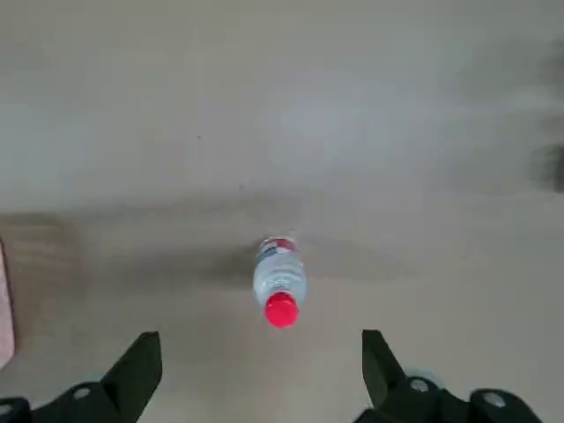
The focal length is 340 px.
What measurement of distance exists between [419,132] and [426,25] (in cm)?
15.2

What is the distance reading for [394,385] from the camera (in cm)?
10.5

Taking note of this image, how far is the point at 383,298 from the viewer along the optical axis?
55.0 centimetres

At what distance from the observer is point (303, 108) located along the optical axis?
506 mm

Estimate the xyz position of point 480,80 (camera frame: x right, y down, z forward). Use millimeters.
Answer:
(292, -196, 500)

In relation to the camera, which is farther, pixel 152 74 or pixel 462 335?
pixel 462 335

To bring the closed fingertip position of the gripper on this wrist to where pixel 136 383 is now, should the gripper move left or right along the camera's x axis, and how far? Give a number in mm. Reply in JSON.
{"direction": "left", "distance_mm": 44}

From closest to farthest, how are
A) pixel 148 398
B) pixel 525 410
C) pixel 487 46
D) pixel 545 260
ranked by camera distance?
pixel 525 410 < pixel 148 398 < pixel 487 46 < pixel 545 260

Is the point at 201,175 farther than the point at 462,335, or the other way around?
the point at 462,335

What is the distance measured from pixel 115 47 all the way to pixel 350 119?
36.0 centimetres

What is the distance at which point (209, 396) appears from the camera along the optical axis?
0.576m

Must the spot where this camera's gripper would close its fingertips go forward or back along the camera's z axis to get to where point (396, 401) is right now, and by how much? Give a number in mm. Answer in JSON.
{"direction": "back", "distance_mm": 63}

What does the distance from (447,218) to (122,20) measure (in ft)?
1.861

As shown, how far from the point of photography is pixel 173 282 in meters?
0.546

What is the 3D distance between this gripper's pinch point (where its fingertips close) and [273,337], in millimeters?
432

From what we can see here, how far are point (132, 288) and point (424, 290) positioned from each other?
1.543ft

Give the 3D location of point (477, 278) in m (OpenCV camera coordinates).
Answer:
(0.312, 0.106, 0.545)

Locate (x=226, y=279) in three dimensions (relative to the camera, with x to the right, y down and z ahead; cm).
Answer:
(-9.1, 10.7, 54.5)

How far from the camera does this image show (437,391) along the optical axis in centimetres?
9.1

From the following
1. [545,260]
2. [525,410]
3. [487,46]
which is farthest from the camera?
[545,260]

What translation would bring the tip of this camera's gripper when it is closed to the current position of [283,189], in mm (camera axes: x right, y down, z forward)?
(9, -91, 368)

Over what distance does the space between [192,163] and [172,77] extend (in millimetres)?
127

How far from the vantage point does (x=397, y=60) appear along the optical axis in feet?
1.626

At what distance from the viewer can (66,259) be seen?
540mm

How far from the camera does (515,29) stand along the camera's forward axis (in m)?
0.489

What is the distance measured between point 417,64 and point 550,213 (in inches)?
12.31

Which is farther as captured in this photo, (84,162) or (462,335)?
(462,335)
